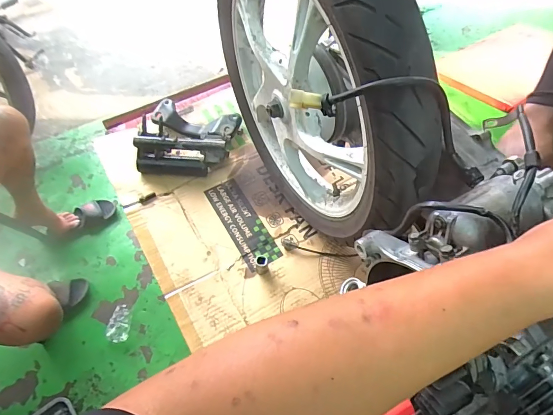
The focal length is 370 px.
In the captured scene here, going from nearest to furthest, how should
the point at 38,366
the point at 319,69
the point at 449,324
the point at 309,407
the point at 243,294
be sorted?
the point at 309,407, the point at 449,324, the point at 319,69, the point at 243,294, the point at 38,366

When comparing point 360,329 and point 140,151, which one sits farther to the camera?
point 140,151

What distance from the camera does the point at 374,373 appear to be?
7.94 inches

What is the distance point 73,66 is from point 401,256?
2550 mm

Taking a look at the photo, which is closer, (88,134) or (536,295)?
(536,295)

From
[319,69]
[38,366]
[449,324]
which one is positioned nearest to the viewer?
[449,324]

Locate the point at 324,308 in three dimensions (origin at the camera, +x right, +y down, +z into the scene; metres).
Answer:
(0.029, 0.060, 0.223)

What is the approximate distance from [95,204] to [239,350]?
5.001ft

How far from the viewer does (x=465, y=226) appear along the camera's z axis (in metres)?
0.32

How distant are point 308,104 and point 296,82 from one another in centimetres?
12.0

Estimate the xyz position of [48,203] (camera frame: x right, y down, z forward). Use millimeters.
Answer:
(-1013, -20, 1662)

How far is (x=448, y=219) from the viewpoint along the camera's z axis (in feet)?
1.07

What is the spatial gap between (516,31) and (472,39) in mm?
224

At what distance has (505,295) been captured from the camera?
0.21 metres

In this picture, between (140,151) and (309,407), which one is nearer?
(309,407)

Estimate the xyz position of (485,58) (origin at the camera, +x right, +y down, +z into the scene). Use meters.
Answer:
(1.128, -0.803, 2.016)

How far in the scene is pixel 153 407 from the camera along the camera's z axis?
0.623 ft

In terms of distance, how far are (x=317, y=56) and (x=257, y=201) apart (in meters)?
0.34

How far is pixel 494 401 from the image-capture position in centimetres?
40.2

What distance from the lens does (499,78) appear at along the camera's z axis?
1.87 m

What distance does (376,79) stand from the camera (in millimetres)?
352

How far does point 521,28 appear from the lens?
84.14 inches

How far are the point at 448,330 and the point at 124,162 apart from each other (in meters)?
0.75
